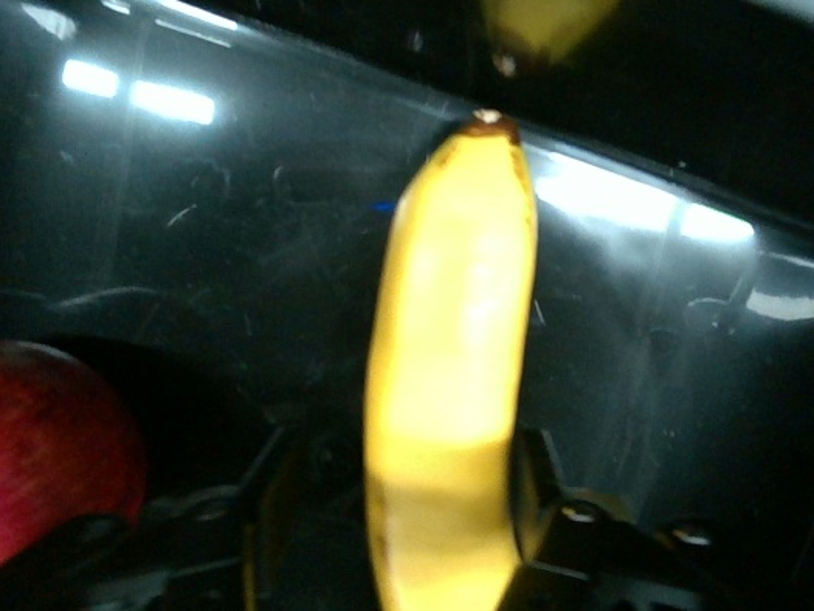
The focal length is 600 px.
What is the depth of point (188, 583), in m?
0.088
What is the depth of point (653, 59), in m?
0.102
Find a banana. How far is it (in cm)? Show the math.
Location: (451, 338)
Edge pixels: (368, 360), (521, 367)
Size in pixels = √((521 − 368)² + (367 − 360)²) = 153 px
True size ≈ 3.6 cm
Depth = focal length × true size ÷ size in pixels = 600 × 3.6 ÷ 153 = 14.1 cm
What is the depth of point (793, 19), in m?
0.073
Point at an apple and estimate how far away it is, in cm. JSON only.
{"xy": [25, 448], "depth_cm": 11.5}
